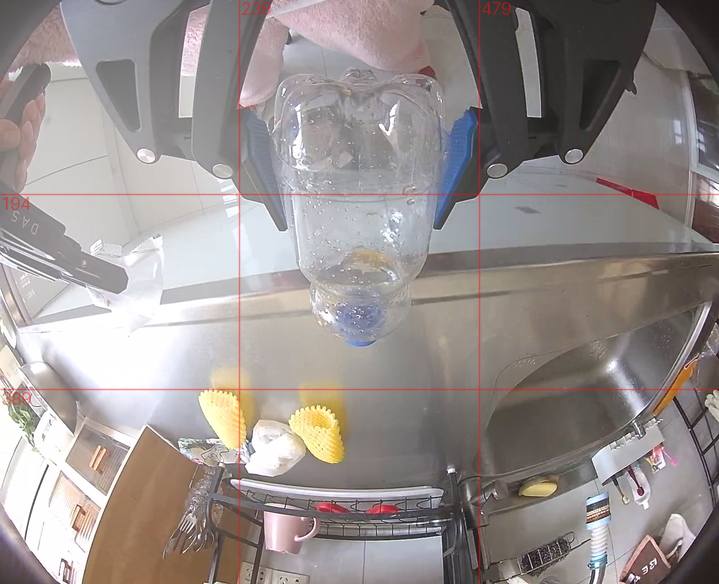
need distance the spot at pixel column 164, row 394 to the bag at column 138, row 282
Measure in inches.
9.4
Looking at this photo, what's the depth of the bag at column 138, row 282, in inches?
5.6
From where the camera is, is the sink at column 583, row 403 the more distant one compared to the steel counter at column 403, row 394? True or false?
True.
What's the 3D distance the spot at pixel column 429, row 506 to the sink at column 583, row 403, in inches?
18.8
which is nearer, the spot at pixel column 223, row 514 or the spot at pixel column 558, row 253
spot at pixel column 558, row 253
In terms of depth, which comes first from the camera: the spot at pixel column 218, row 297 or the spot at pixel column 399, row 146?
spot at pixel column 399, row 146
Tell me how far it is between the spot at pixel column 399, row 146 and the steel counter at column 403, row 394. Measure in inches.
9.0
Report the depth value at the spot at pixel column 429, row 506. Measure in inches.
13.8
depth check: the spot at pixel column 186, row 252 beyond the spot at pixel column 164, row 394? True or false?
True.
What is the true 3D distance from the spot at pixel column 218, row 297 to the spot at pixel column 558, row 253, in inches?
11.1
